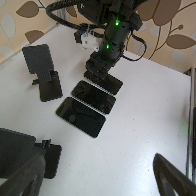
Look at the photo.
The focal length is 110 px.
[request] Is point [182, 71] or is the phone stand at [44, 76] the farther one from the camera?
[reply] point [182, 71]
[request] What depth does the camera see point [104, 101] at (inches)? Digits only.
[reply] 14.7
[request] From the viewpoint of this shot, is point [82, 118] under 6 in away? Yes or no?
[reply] no
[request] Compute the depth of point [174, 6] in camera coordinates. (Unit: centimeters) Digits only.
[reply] 40.1
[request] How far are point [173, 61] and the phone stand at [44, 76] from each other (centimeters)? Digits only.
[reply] 57.6
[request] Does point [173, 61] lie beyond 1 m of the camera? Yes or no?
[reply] no
